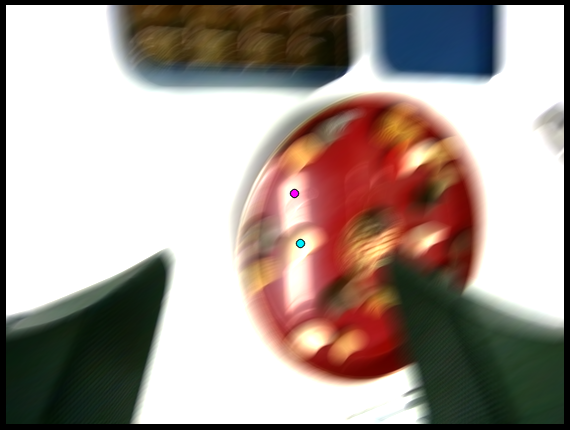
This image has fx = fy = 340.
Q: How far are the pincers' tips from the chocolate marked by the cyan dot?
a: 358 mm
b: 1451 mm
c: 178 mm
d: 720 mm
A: c
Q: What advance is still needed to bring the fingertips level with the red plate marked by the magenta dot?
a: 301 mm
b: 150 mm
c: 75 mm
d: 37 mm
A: b
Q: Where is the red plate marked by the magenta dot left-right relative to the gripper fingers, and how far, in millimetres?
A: Right 13 mm
